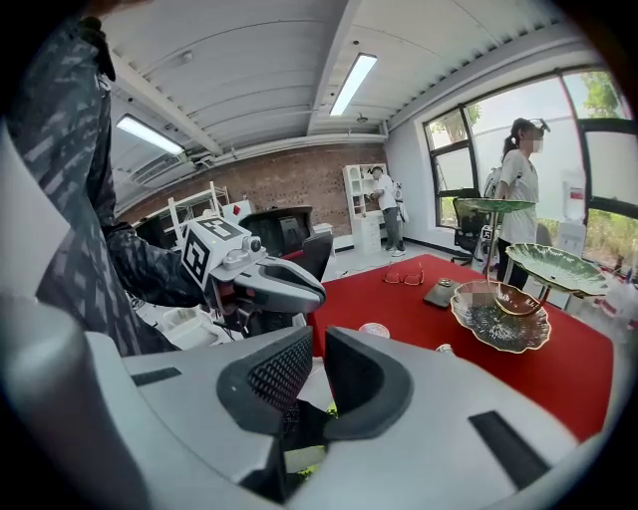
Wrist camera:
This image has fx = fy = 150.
The distance from the camera to the spot at (334, 120) is 253 cm.
The distance from the tin at (374, 330) to the spot at (414, 253) is 304 cm.
From the lens, the tin at (374, 330) is about 30 cm away.
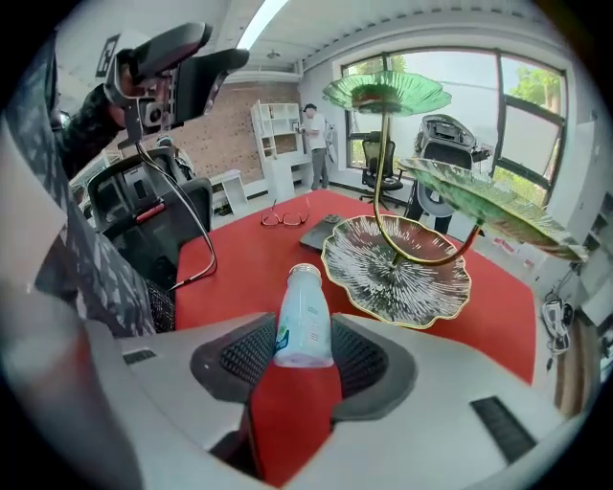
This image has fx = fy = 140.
The distance from the camera to the red tabletop at (248, 257) is 32 cm.
The distance from the red tabletop at (248, 257) to the spot at (242, 287) is 8 cm.
From the lens, the spot at (251, 174) is about 303 cm away.
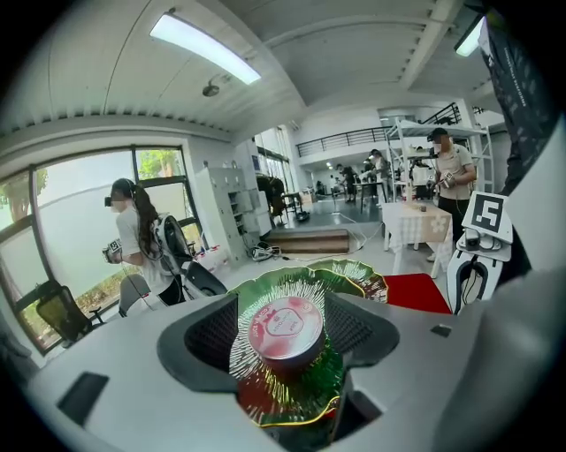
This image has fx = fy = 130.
The distance from the camera to the spot at (382, 176) is 269 cm.
The distance from the spot at (281, 262) to the spot at (326, 133) is 574 cm.
From the lens, the spot at (326, 133) is about 493 cm away.
